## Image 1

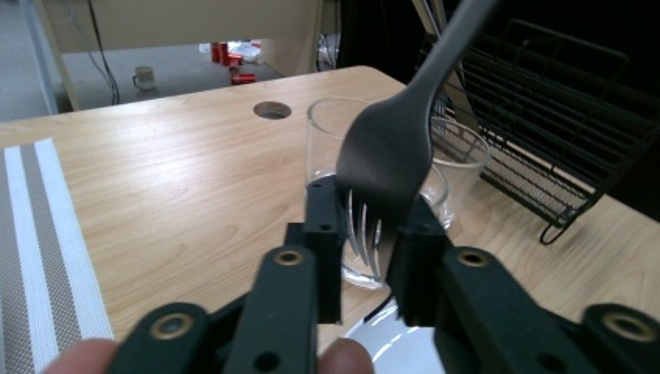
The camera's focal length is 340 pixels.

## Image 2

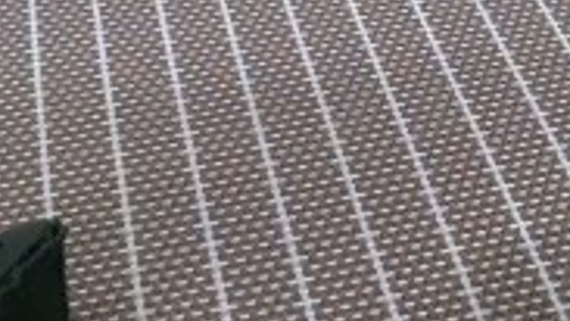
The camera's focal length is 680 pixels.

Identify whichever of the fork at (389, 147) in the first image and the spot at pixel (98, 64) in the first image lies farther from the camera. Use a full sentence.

Of the fork at (389, 147) in the first image and the spot at pixel (98, 64) in the first image, the more remote from the camera is the spot at pixel (98, 64) in the first image.

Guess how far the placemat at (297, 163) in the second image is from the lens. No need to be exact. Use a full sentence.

The estimated depth of the placemat at (297, 163) in the second image from the camera is 5 inches.

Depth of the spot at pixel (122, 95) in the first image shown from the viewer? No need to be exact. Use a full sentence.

Along the camera's viewing axis, the spot at pixel (122, 95) in the first image shown is 68 inches out.

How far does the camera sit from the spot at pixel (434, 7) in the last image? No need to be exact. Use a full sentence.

The picture puts the spot at pixel (434, 7) in the last image at a depth of 6 inches.

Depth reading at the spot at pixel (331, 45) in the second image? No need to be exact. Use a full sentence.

The spot at pixel (331, 45) in the second image is at a depth of 5 inches.

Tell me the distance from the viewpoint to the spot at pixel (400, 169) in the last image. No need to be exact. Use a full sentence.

The distance between the lens and the spot at pixel (400, 169) in the last image is 5 inches.

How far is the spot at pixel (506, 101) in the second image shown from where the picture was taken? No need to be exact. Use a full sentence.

The spot at pixel (506, 101) in the second image shown is at a depth of 5 inches.

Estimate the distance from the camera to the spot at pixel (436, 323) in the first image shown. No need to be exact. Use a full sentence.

In camera coordinates, the spot at pixel (436, 323) in the first image shown has a depth of 3 inches.

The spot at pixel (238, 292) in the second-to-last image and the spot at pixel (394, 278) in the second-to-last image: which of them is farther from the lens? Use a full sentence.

Between the spot at pixel (238, 292) in the second-to-last image and the spot at pixel (394, 278) in the second-to-last image, the object deeper in the scene is the spot at pixel (238, 292) in the second-to-last image.

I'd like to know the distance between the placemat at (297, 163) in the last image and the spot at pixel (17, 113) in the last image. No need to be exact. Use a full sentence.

The distance of the placemat at (297, 163) in the last image from the spot at pixel (17, 113) in the last image is about 2 inches.

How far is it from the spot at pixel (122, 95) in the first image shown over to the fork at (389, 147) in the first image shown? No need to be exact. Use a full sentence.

The direct distance between the spot at pixel (122, 95) in the first image shown and the fork at (389, 147) in the first image shown works out to 79 inches.

